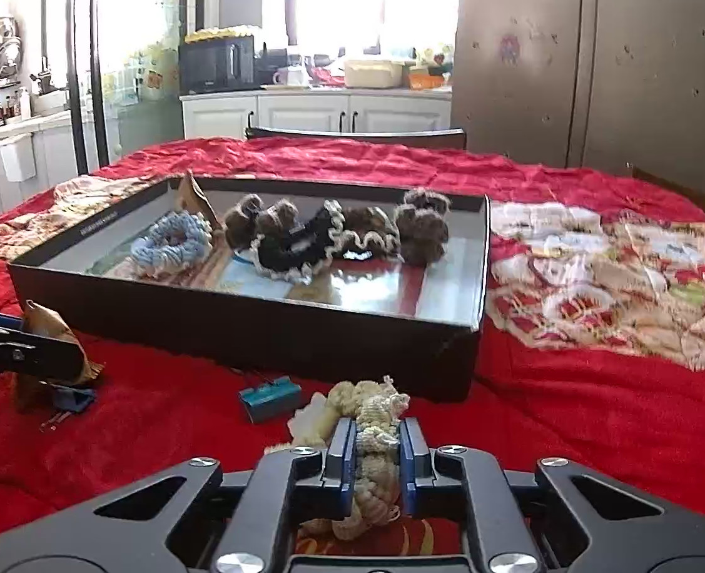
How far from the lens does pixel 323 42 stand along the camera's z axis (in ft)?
7.343

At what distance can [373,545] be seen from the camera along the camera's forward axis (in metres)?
0.139

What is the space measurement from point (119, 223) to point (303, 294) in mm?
216

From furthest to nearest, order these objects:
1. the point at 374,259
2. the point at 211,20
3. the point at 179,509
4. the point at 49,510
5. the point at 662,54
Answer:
the point at 211,20, the point at 662,54, the point at 374,259, the point at 49,510, the point at 179,509

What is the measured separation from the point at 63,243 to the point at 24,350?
0.643 feet

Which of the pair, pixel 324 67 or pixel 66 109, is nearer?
pixel 324 67

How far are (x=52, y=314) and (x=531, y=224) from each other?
0.402 metres

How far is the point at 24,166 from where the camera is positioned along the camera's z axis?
237.0 centimetres

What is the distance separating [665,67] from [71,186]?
5.176 feet

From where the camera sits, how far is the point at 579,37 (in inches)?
46.20

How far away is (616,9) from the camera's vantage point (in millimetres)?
1085

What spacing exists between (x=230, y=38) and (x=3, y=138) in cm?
193.1

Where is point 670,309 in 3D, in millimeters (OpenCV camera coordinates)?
(232, 14, 285)

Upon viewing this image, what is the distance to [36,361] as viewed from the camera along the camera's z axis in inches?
6.81

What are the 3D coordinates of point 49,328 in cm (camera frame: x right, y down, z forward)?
(-15.3, 1.8, 19.9)

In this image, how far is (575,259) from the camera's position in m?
0.341

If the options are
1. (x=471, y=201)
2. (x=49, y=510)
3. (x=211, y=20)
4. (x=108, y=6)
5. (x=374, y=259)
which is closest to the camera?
(x=49, y=510)

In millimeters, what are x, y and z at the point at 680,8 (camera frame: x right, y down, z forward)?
(1005, -905, 995)

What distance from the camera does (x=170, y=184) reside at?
0.453 metres

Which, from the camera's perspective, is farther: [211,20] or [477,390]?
[211,20]

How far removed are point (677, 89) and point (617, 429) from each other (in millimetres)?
1476

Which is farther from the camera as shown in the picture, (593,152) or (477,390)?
(593,152)

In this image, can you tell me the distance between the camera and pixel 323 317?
20.9 cm
